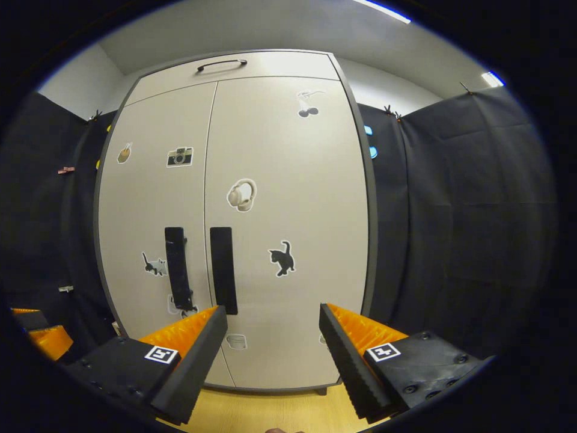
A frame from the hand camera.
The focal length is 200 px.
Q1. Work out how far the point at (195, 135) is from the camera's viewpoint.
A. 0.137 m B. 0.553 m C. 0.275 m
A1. C. 0.275 m

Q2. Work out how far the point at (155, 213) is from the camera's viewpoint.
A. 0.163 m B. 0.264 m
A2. B. 0.264 m

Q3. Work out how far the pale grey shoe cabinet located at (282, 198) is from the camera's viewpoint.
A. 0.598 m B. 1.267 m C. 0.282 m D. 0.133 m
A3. C. 0.282 m

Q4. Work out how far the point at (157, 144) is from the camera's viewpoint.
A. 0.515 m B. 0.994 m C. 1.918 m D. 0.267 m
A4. D. 0.267 m

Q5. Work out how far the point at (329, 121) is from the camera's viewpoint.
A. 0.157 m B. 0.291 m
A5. B. 0.291 m

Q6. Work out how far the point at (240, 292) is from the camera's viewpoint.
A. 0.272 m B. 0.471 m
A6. A. 0.272 m

